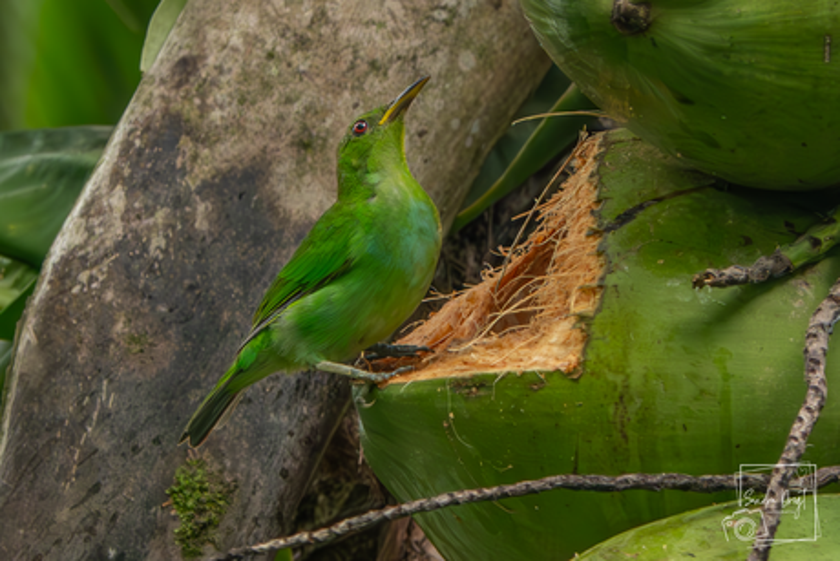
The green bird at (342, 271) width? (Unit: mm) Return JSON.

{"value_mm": 38}

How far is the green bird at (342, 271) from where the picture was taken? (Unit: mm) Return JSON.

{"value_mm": 346}

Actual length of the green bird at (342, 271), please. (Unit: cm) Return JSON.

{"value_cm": 12.8}

